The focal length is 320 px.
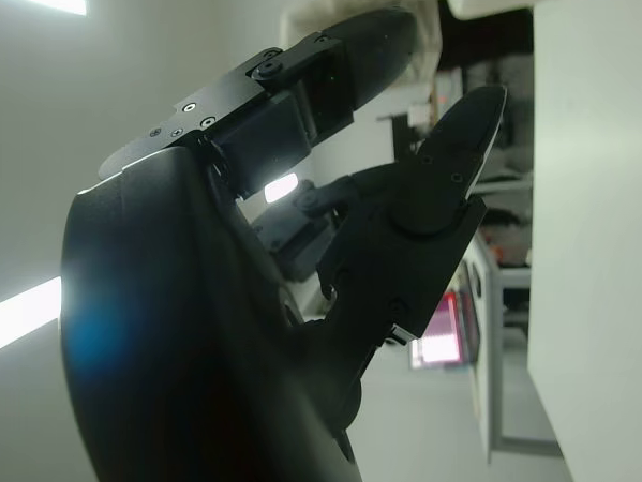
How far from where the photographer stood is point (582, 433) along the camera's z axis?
0.480 meters

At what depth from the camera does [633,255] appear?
1.057 feet

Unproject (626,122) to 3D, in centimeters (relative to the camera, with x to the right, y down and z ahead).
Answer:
(29.3, -11.4, 30.8)

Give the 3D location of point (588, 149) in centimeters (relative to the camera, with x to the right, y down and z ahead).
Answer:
(31.9, -10.9, 38.8)

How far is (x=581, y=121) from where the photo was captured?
0.399 metres

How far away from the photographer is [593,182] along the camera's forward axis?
1.271 feet

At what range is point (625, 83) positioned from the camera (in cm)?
30.1

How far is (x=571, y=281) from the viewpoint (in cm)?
47.7

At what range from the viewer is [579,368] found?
1.572ft

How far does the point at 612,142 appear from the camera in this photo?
0.337 meters

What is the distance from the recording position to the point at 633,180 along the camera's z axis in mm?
309

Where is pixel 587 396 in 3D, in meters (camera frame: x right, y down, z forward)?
(0.370, 0.216, 0.456)
